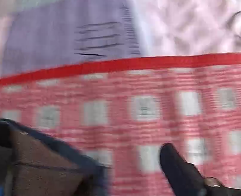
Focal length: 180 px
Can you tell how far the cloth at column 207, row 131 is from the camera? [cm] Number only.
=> 27.0
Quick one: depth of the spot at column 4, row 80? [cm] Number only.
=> 32.6
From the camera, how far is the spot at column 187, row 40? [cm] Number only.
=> 33.8
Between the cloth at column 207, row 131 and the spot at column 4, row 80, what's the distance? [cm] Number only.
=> 39.4
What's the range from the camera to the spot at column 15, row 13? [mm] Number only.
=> 405
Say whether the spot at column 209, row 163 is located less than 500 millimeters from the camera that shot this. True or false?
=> True.
